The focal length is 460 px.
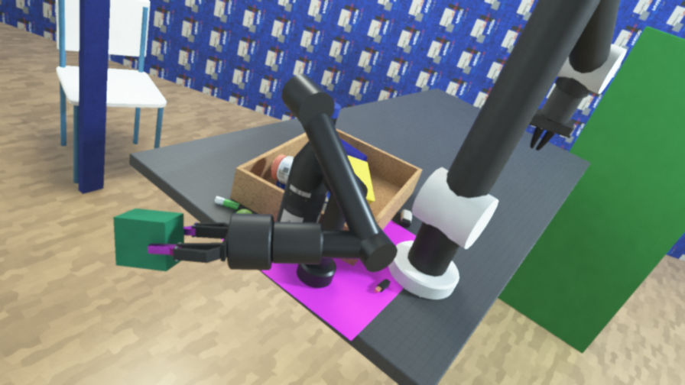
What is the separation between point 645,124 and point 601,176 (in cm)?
28.3

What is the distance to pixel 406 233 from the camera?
1053mm

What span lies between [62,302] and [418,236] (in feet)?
4.951

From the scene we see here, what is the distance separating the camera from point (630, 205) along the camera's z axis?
2058mm

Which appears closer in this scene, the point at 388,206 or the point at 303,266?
the point at 303,266

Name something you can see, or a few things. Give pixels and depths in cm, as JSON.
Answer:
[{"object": "block", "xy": [144, 233], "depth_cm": 59.3}, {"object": "plug", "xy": [406, 218], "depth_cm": 108.0}, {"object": "battery", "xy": [227, 203], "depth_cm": 92.9}]

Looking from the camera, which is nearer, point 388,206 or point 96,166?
point 388,206

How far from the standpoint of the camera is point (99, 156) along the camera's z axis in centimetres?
223.0

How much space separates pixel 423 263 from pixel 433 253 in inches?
1.18

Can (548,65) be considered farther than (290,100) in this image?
Yes

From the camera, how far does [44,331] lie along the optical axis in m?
1.607

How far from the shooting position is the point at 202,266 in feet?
6.883

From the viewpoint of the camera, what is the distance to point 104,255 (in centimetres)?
197.9

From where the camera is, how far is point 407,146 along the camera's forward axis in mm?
1504

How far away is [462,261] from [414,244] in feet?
0.634

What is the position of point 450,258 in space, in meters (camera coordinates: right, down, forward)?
(0.206, 0.126, 0.871)

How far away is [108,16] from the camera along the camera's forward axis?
6.283 ft

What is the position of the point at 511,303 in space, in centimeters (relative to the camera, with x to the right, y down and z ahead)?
(93.1, 61.2, 251.4)
